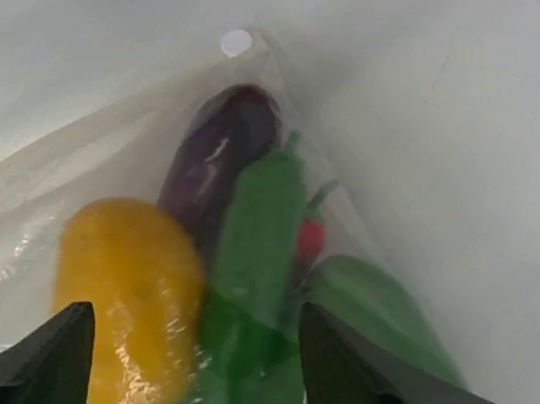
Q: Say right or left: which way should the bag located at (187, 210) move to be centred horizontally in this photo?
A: right
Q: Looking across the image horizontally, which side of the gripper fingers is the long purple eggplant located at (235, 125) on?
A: right
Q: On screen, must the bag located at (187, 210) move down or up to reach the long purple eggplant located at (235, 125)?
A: up
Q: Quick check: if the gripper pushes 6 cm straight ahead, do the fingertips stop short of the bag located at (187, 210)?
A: yes
